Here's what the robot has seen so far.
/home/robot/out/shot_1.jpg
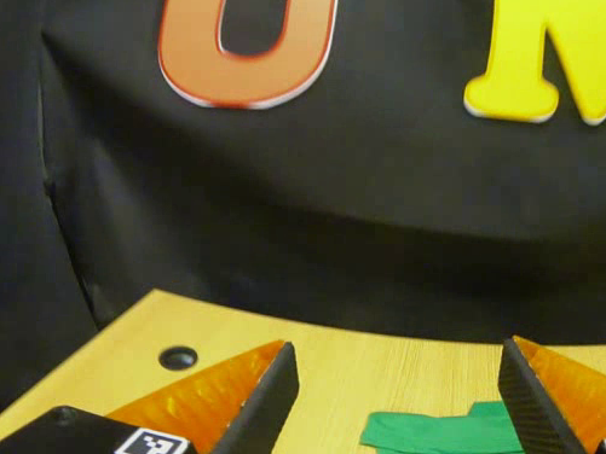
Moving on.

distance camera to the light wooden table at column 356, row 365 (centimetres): 46.7
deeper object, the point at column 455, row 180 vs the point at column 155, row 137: point at column 155, row 137
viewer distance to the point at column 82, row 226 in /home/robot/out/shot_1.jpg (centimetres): 60.4
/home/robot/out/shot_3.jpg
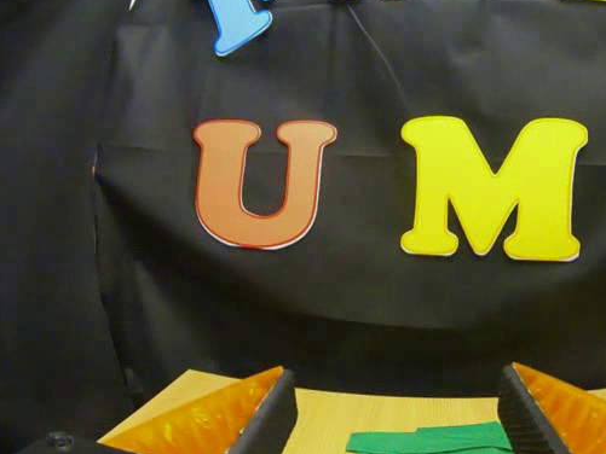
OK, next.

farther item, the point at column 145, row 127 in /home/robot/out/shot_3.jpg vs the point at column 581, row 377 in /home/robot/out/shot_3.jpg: point at column 145, row 127 in /home/robot/out/shot_3.jpg
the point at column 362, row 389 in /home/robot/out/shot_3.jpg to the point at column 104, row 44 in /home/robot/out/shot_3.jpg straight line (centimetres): 108.6
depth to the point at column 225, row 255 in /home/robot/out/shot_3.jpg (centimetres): 78.5
